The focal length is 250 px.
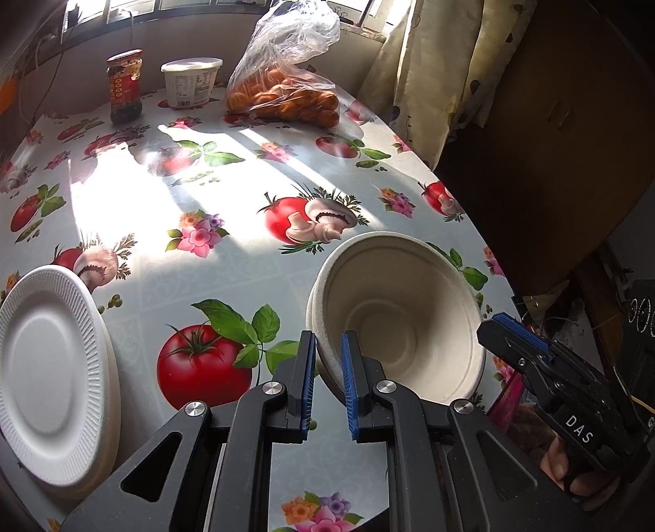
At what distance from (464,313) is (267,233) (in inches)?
7.21

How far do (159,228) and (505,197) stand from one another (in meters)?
1.034

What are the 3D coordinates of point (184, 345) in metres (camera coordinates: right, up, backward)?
(-0.100, -0.051, -0.154)

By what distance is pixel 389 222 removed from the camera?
292 millimetres

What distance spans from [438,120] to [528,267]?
657 millimetres

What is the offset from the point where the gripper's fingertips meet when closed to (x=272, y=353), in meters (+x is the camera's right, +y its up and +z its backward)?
(-0.037, -0.023, -0.041)

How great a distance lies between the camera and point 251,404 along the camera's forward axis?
69mm

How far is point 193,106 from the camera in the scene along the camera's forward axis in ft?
1.145

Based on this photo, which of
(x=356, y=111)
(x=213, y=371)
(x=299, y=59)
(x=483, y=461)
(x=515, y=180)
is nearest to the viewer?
(x=483, y=461)

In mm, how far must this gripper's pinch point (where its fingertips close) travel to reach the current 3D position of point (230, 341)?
78

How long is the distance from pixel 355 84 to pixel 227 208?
27.39 inches

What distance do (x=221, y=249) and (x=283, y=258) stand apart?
5.6 cm

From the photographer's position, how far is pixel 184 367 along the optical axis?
145 mm

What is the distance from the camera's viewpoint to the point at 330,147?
35.7cm

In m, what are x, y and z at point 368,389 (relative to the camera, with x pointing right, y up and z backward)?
(0.014, -0.039, -0.077)

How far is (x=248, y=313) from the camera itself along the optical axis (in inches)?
7.19

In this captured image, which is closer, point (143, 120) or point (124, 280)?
point (124, 280)

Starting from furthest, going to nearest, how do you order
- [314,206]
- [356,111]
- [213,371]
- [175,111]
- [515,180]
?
[515,180] > [356,111] > [175,111] > [314,206] > [213,371]

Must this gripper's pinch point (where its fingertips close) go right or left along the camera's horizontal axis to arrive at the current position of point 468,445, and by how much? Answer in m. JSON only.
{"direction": "right", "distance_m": 0.040}

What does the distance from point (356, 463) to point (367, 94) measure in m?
0.854

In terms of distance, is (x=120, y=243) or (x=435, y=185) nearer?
(x=120, y=243)

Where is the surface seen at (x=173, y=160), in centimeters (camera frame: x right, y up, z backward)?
(-19.1, 14.2, -25.1)

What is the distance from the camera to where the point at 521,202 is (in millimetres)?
692

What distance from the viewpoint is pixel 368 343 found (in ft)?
0.562

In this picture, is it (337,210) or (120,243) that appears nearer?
(120,243)

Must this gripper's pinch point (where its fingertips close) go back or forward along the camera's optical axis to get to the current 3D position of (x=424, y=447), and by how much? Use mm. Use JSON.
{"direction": "back", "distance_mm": 80}

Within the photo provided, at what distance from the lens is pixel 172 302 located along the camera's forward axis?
167 millimetres
